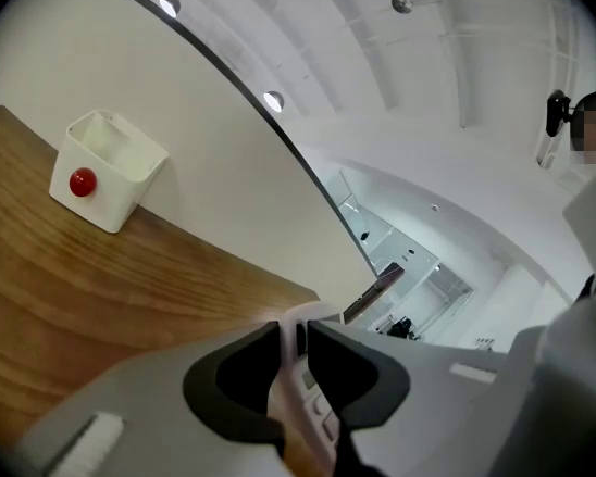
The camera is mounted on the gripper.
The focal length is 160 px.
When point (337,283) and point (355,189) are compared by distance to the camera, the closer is point (337,283).
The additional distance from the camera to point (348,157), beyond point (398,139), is 0.59 meters.
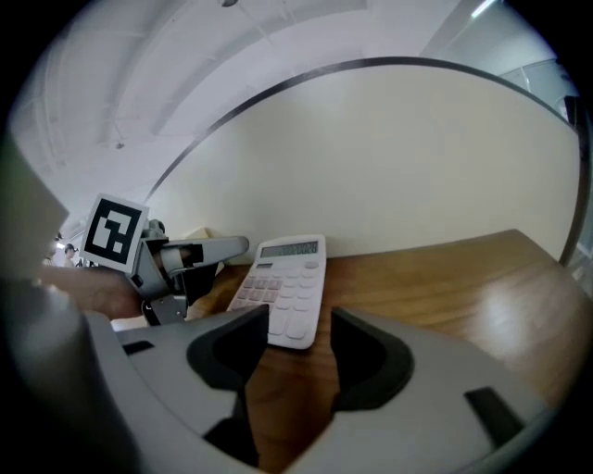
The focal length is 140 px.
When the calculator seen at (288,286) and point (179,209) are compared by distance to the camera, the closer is the calculator seen at (288,286).
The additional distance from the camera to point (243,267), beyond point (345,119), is 0.15 meters.
